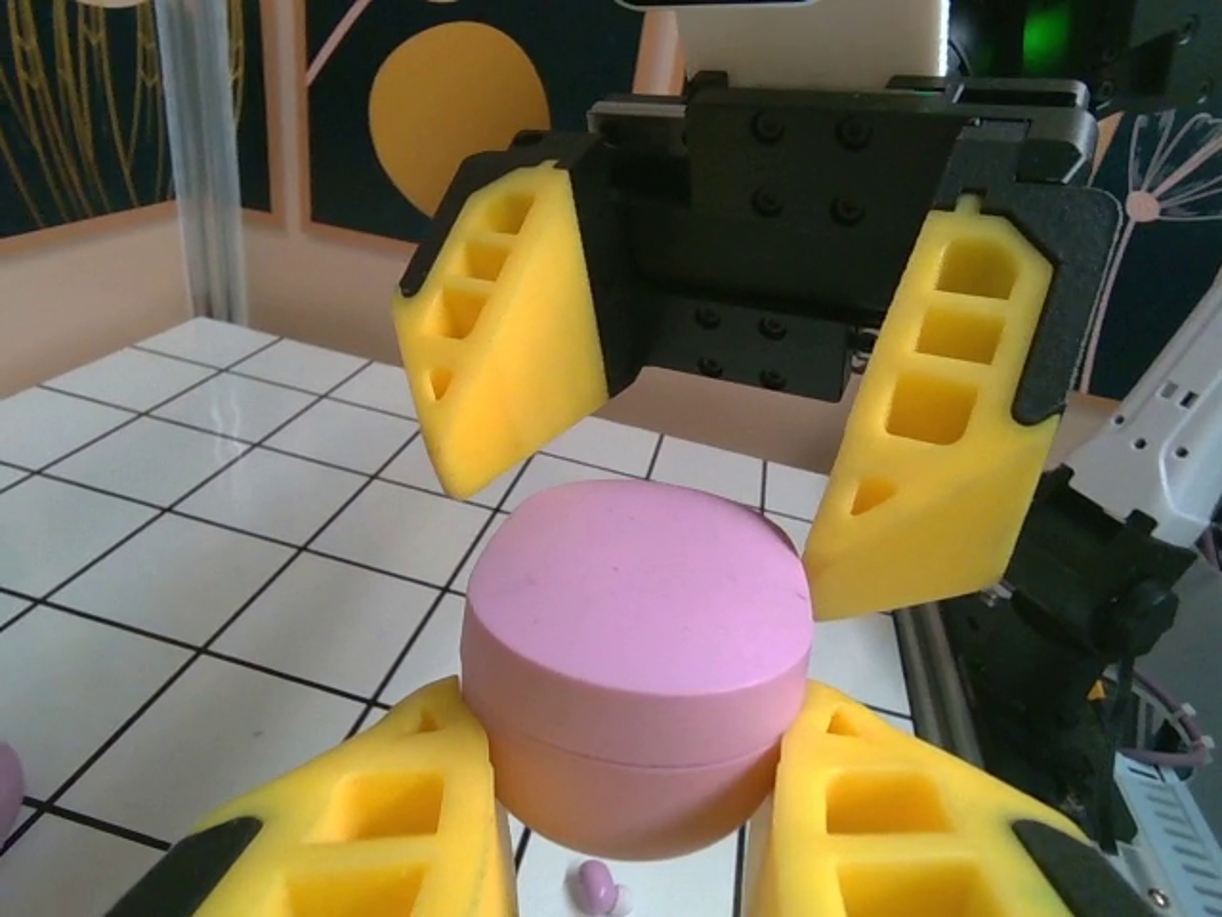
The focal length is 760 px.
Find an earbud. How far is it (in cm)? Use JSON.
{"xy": [598, 883], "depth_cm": 32.8}
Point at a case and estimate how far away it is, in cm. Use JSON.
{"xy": [640, 650], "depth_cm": 7.3}
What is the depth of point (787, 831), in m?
0.06
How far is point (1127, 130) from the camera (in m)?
0.60
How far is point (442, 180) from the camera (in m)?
0.73
